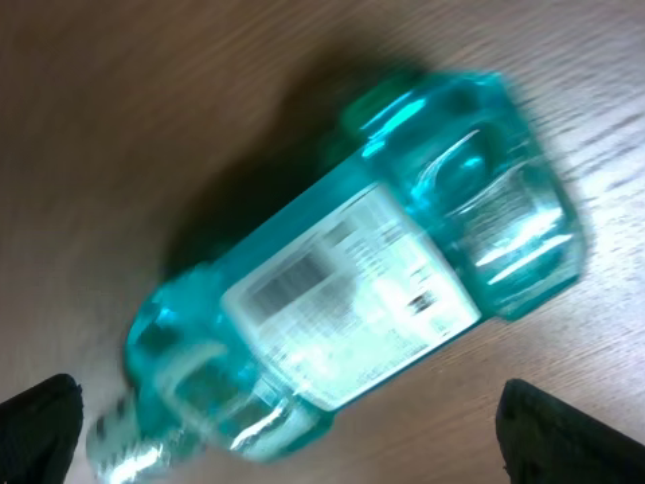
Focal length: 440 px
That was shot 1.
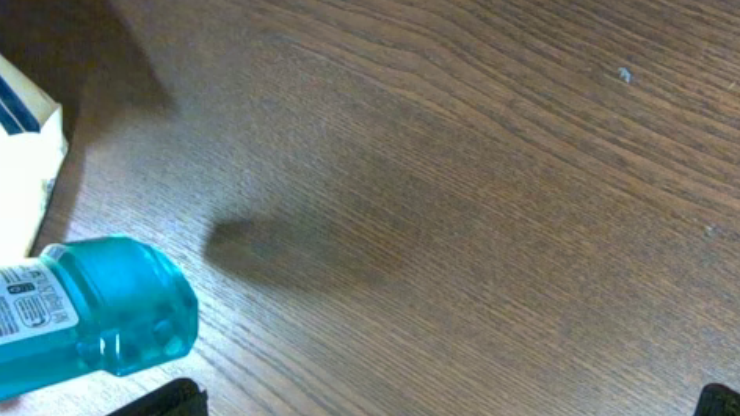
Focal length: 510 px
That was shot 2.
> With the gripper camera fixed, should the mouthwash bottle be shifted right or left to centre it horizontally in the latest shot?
Right.
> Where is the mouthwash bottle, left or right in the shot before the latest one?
Right.
